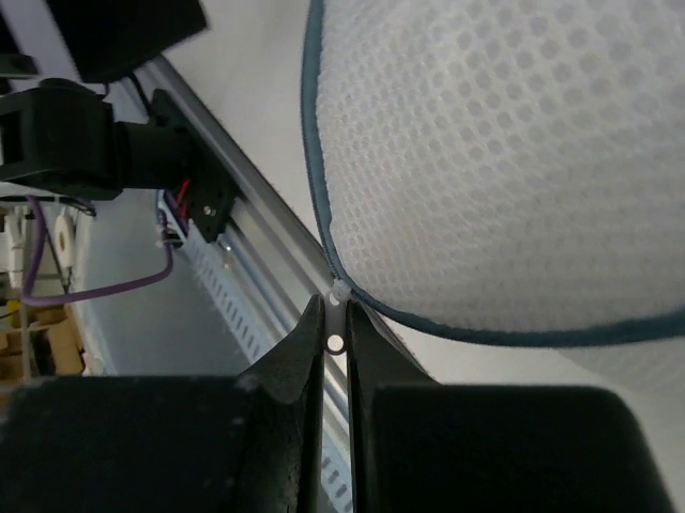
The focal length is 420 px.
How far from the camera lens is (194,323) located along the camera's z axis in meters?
0.449

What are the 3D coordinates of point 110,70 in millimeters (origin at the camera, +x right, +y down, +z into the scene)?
(-115, -92, 205)

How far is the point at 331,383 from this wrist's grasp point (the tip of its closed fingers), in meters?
0.164

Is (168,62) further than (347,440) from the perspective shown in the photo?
Yes

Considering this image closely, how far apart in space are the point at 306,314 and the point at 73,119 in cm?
30.9

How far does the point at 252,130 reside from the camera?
0.351m

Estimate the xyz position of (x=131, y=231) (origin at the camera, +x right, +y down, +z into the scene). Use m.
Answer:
(-0.288, -0.033, 0.563)

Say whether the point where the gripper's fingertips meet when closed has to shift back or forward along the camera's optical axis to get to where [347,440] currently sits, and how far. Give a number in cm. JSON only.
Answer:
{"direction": "forward", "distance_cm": 14.0}

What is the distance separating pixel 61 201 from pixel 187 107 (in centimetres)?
38.2

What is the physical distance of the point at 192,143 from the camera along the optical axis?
0.398 meters

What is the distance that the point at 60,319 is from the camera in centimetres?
366.5

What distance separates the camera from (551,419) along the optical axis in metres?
0.033

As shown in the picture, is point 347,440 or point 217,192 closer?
point 347,440

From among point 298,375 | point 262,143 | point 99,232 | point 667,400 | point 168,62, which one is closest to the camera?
point 298,375

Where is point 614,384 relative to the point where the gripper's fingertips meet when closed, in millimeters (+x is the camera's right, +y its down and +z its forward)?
(117, 36, 25)

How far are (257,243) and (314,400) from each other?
0.272m

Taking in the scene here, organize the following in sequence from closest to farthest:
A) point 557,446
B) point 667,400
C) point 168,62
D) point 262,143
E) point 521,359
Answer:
point 557,446
point 667,400
point 521,359
point 262,143
point 168,62

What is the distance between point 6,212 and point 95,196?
3.461ft

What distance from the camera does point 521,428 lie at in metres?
0.032

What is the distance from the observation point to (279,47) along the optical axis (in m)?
0.317

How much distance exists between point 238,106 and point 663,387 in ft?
1.137

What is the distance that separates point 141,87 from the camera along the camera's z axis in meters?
0.485

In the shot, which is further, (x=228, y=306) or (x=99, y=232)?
(x=99, y=232)

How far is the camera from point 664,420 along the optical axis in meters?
0.161

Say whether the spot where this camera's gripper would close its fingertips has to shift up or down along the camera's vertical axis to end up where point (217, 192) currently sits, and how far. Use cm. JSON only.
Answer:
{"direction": "up", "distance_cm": 7.4}

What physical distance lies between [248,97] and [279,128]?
0.054m

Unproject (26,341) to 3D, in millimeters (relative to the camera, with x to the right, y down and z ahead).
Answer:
(-2619, 705, 3416)
